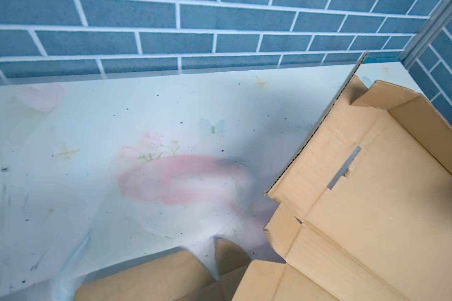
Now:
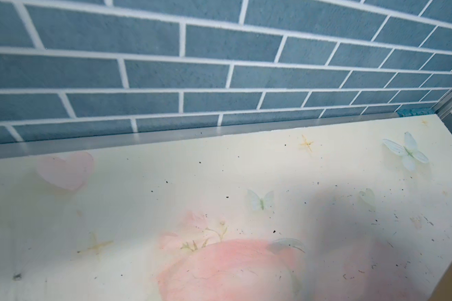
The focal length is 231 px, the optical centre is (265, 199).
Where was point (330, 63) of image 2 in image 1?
[273, 2]
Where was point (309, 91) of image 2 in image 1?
[260, 34]
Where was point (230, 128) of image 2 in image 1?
[190, 71]
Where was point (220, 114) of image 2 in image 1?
[178, 57]
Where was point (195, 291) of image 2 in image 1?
[150, 188]
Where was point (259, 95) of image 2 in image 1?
[211, 36]
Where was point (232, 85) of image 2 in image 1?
[183, 25]
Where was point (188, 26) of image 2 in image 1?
out of view
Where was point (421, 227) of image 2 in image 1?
hidden
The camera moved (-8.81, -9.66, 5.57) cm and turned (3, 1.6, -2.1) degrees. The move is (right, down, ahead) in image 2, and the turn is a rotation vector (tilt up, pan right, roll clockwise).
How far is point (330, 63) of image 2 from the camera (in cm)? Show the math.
In image 1: (273, 2)
Lens distortion: small, but non-square pixels can throw off triangulation
Estimated depth ≈ 36.2 cm
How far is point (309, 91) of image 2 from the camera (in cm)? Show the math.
In image 1: (260, 34)
Lens distortion: small, but non-square pixels can throw off triangulation
Estimated depth ≈ 40.3 cm
